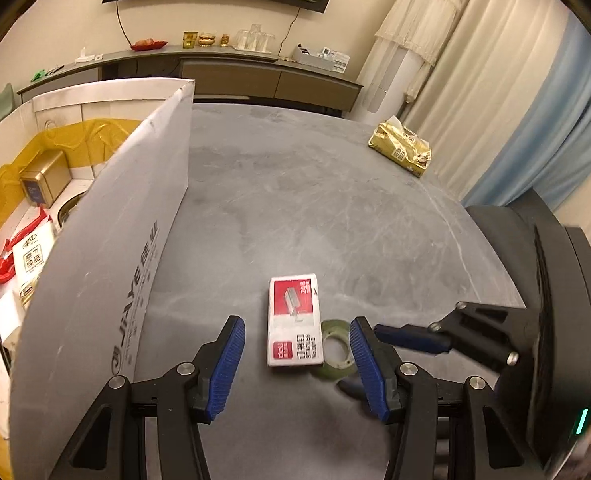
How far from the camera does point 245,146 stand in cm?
33.3

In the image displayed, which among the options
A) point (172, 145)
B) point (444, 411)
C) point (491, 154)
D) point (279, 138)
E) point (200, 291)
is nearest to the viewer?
point (444, 411)

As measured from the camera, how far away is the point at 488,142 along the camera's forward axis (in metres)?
1.111

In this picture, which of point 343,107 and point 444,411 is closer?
point 444,411

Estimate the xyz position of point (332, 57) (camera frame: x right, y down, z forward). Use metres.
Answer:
(0.261, -1.344, 1.417)

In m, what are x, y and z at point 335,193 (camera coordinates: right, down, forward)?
(0.052, -0.061, 0.317)

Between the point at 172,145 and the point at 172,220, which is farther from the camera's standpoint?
the point at 172,220

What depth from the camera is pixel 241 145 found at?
0.334 metres

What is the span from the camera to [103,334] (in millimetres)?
77

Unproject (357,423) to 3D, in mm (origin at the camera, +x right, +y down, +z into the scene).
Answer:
(47, 137, 142)

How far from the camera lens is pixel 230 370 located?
8.7 cm

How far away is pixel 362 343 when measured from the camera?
0.311 ft

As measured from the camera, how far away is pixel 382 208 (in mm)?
332

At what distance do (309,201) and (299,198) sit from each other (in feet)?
0.041

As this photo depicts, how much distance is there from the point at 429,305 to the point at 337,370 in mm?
142

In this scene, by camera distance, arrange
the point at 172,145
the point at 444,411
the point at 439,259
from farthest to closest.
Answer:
the point at 439,259, the point at 172,145, the point at 444,411

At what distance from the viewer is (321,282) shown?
0.219 meters

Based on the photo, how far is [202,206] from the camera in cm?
23.8

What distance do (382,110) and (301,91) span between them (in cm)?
62.0

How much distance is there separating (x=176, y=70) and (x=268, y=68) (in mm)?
621

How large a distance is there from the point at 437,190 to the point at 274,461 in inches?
21.36

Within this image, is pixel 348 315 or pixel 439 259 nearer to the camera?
pixel 348 315

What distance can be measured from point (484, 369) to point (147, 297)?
1.185 ft
